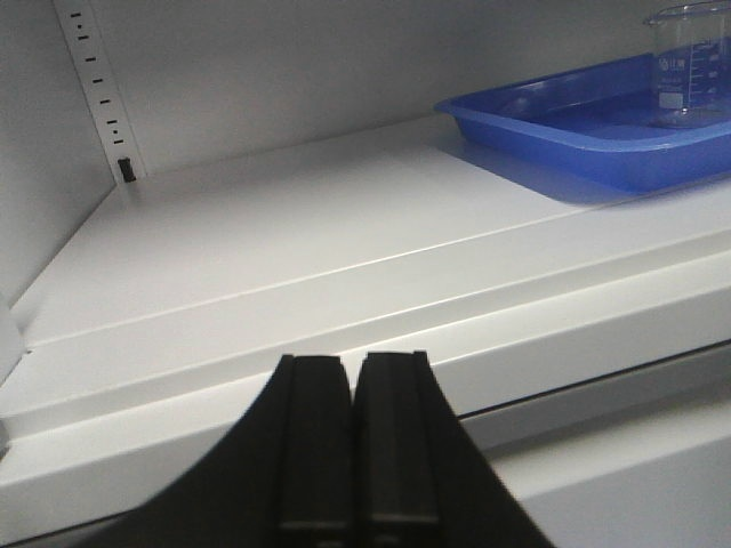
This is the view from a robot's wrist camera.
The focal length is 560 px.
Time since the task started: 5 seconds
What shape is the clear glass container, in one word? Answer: Cylindrical
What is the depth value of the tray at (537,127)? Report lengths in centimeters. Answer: 33.7
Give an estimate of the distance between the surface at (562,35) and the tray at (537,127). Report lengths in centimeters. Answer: 35.9
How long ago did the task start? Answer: The task started 5 seconds ago.
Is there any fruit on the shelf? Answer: No, there isn't.
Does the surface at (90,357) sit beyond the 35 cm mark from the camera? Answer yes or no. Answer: No.
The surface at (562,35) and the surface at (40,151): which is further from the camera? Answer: surface at (562,35)
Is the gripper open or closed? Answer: The gripper is closed, or very nearly so.
